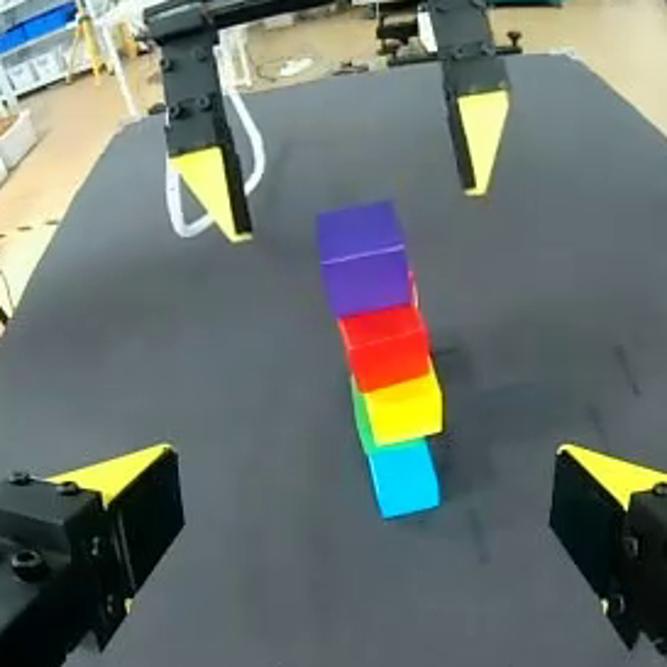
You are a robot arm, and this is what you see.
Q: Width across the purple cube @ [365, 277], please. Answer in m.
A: I'd estimate 0.029 m.
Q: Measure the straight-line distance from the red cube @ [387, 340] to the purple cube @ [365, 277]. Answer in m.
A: 0.025 m or so.
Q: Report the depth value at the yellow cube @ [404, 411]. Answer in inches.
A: Somewhere near 8.0 in.
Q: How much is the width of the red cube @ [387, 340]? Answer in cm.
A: roughly 3.0 cm
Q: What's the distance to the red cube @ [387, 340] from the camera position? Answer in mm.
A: The depth is 187 mm.
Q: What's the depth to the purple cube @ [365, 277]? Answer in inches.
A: Looks like 7.1 in.
